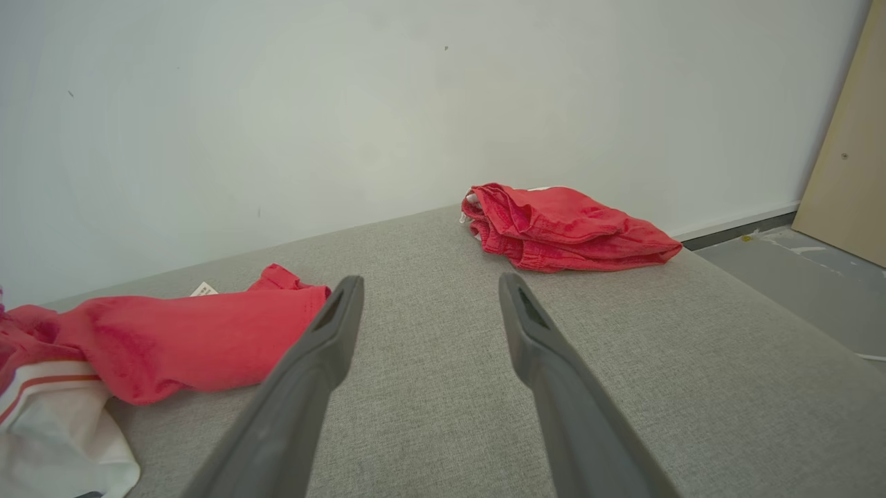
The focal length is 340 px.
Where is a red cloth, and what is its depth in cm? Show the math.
Position in the image: (549, 227)
Edge pixels: (470, 225), (667, 235)
Size in the image = sqrt((667 - 470)**2 + (235 - 225)**2) = 197 px
Physical size ~ 18.1 cm
Depth = focal length * physical size / size in the image = 340 * 18.1 / 197 = 31.2 cm
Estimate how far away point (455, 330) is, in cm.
25.8
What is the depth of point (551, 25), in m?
0.566
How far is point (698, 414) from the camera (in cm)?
18.6
